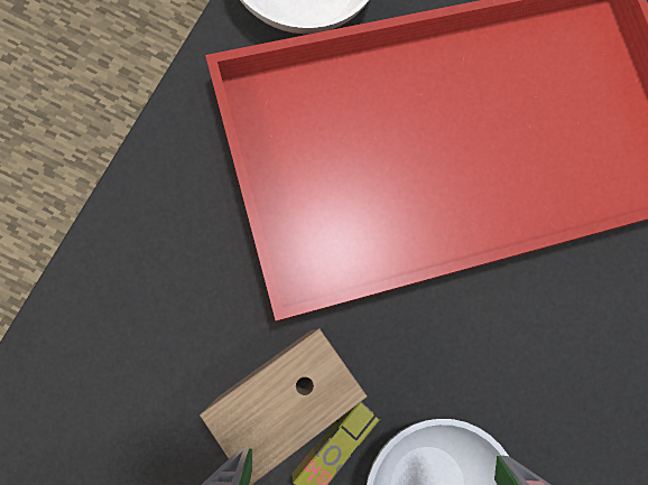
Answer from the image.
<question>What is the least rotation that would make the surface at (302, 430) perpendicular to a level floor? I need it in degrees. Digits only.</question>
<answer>90</answer>
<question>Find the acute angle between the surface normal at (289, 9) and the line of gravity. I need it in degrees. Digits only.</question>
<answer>0</answer>
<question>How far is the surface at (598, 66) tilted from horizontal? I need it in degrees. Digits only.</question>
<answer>0</answer>
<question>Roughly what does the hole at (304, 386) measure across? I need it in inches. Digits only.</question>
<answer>0.3</answer>
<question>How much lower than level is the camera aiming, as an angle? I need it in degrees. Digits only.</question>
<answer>77</answer>
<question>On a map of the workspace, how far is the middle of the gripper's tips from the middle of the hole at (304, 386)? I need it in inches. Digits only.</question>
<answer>1.5</answer>
